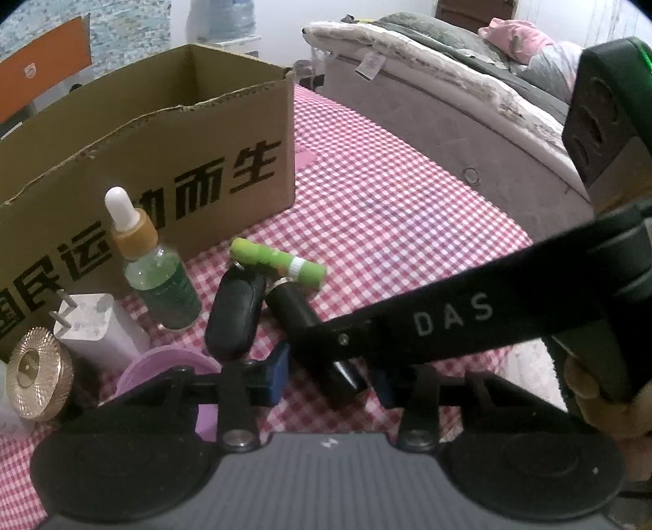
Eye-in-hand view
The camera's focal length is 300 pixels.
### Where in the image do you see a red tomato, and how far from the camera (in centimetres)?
I'd need a view that shows the red tomato, and this one doesn't.

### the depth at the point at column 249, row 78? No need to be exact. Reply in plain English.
The range from the camera to the point at column 249, row 78 is 18 cm.

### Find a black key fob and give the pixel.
column 236, row 314

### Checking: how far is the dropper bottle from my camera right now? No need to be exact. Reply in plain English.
The dropper bottle has a depth from the camera of 13 cm.

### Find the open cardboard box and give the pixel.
column 171, row 135

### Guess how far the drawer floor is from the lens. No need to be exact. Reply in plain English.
This photo doesn't show any drawer floor.

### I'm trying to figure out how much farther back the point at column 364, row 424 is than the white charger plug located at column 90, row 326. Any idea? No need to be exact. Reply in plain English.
The point at column 364, row 424 is farther from the camera than the white charger plug located at column 90, row 326 by 3 cm.

